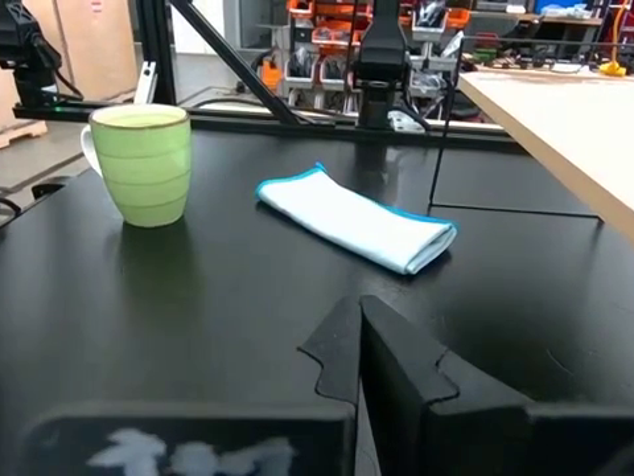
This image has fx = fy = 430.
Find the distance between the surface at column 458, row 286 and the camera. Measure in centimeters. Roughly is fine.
37 centimeters

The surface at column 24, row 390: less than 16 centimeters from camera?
no

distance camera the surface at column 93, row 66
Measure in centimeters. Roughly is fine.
313 centimeters

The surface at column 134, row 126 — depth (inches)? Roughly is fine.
16 inches

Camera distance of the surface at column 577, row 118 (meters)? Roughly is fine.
0.30 meters

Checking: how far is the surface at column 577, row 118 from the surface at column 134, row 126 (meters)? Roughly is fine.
0.38 meters

